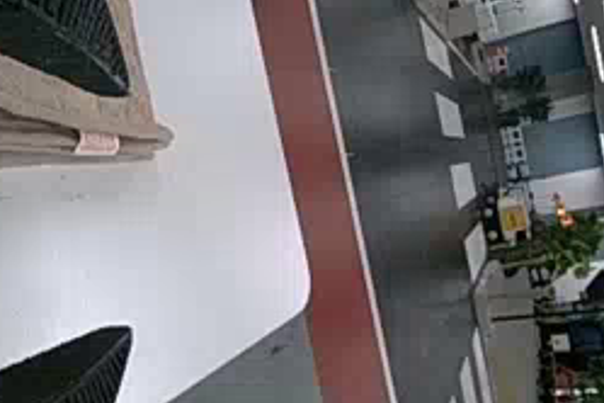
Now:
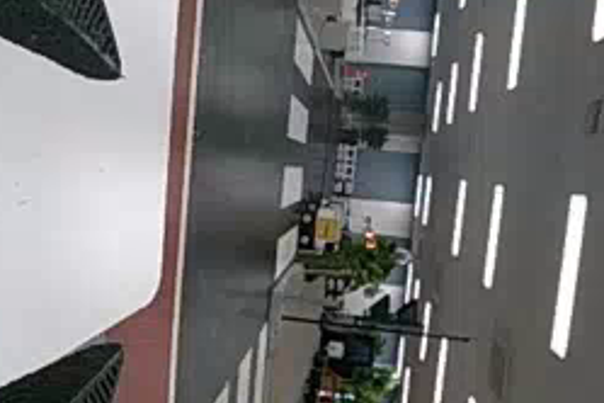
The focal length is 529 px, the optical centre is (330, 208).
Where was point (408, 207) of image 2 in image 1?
[598, 171]
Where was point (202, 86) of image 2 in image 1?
[343, 110]
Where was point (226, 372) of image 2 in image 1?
[448, 388]
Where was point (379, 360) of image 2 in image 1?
out of view
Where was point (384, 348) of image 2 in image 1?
out of view
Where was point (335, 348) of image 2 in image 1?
[560, 341]
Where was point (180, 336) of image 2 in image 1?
[390, 358]
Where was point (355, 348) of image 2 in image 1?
[582, 337]
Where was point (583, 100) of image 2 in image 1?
out of view
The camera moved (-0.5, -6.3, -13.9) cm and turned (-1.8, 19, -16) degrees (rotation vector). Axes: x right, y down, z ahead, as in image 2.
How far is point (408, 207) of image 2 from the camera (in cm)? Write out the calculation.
Match in image 1: (598, 171)
Lens distortion: small
Without the rotation = (598, 171) rotated by (1.8, -19, 16) degrees = (407, 204)
Parallax in y = 204 − 207 = -3 px, too small to triangulate
Estimated depth ≈ 1193.2 cm
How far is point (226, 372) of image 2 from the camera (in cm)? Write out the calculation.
Match in image 1: (448, 388)
Lens distortion: small
Without the rotation = (448, 388) rotated by (1.8, -19, 16) degrees = (221, 370)
Parallax in x = 221 − 226 = -5 px, too small to triangulate
Estimated depth ≈ 461.8 cm
